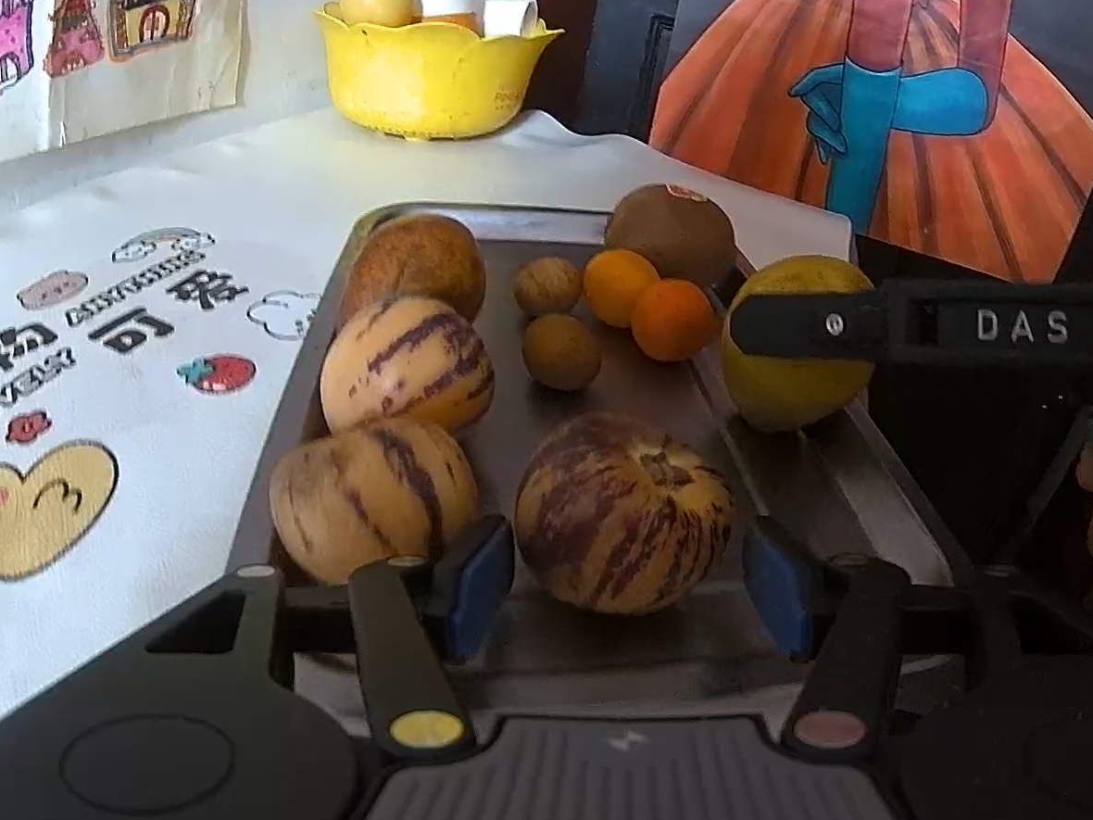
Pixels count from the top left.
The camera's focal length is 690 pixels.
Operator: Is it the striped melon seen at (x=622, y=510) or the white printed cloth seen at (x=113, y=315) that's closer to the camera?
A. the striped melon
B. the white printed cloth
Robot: A
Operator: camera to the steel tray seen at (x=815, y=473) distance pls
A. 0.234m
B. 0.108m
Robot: A
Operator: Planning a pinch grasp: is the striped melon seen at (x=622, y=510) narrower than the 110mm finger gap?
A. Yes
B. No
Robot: A
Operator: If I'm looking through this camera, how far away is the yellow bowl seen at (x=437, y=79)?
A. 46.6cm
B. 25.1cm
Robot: A
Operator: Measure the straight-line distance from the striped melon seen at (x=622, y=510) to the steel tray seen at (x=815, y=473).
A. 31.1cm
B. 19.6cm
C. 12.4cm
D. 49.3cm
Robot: C
